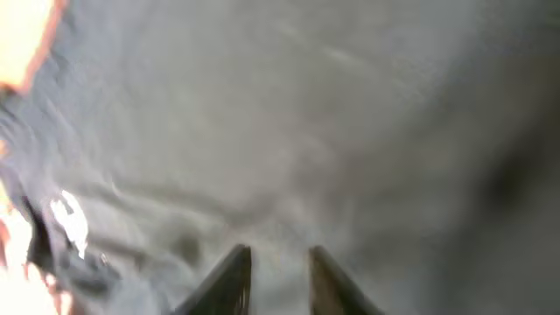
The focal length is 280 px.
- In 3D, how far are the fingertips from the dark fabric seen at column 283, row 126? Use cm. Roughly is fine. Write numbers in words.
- Seven centimetres
